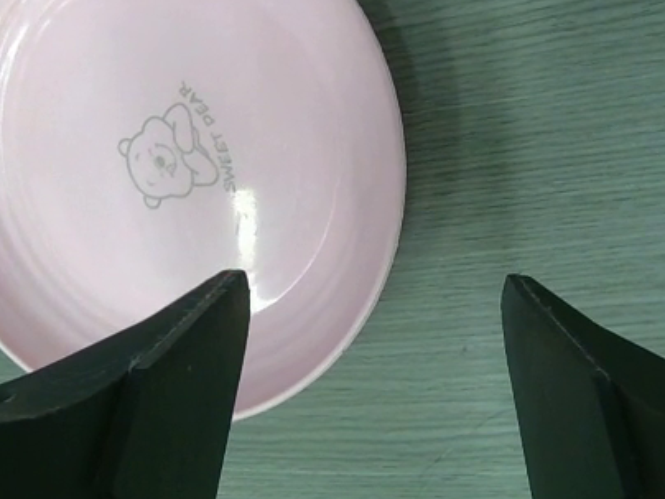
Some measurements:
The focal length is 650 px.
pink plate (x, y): [153, 130]
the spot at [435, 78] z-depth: 0.22 m
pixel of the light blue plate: No light blue plate visible
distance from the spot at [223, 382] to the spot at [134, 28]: 0.16 m
